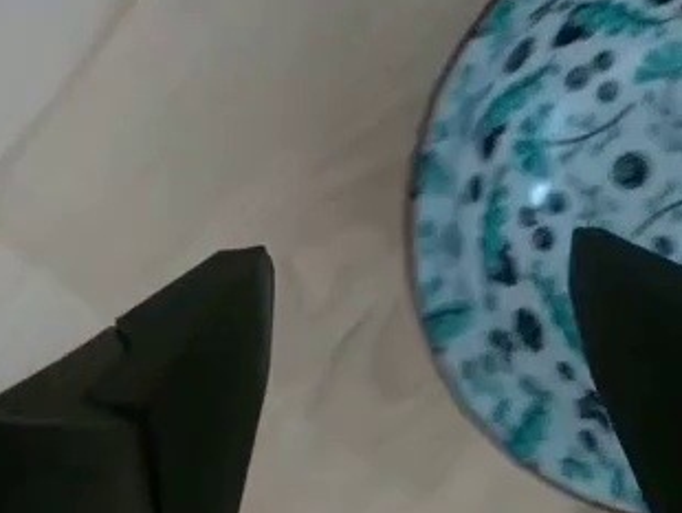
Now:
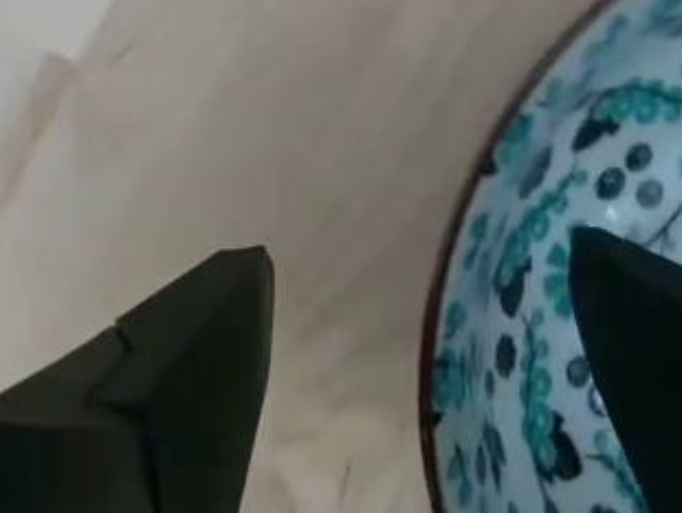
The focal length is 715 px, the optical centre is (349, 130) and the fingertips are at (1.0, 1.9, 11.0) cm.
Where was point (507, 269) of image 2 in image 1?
[487, 125]
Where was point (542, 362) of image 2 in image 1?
[502, 202]
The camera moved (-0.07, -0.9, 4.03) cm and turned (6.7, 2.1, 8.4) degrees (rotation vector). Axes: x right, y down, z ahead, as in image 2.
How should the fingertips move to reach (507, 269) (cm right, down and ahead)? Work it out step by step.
In image 1: (487, 125)
Lens distortion: small
Corrected for the turn = (487, 125) rotated by (-6.7, -2.1, -8.4) degrees = (465, 190)
Disparity in y = 190 − 269 = -79 px
Pixels from centre = 190 − 130 = 60 px
Depth = (focal length × move down − pixels from centre × move ahead) ÷ disparity = (715 × (-0.9) − 60 × 4.03) ÷ (-79) = (-643.5 − 241.8) ÷ (-79) = -885.3 ÷ (-79) = 11.2 cm
Right of the camera = (x − centre x) × depth ÷ focal length = (507 − 349) × 11.2 ÷ 715 = 2.5 cm
Down from the camera = (y − centre y) × depth ÷ focal length = (269 − 130) × 11.2 ÷ 715 = 2.2 cm
Offset = (right, down, depth) − fingertips = (2.5, 2.2, 11.2) − (1.0, 1.9, 11.0) = (1.5, 0.3, 0.2) cm
Between the fingers? yes
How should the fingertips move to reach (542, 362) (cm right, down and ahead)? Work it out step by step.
In image 1: (502, 202)
Lens distortion: small
Corrected for the turn = (502, 202) rotated by (-6.7, -2.1, -8.4) degrees = (492, 265)
Disparity in y = 265 − 362 = -97 px
Pixels from centre = 265 − 130 = 135 px
Depth = (focal length × move down − pixels from centre × move ahead) ÷ disparity = (715 × (-0.9) − 135 × 4.03) ÷ (-97) = (-643.5 − 544.05) ÷ (-97) = -1187.55 ÷ (-97) = 12.2 cm
Right of the camera = (x − centre x) × depth ÷ focal length = (542 − 349) × 12.2 ÷ 715 = 3.3 cm
Down from the camera = (y − centre y) × depth ÷ focal length = (362 − 130) × 12.2 ÷ 715 = 4.0 cm
Offset = (right, down, depth) − fingertips = (3.3, 4.0, 12.2) − (1.0, 1.9, 11.0) = (2.3, 2.1, 1.2) cm
Between the fingers? no
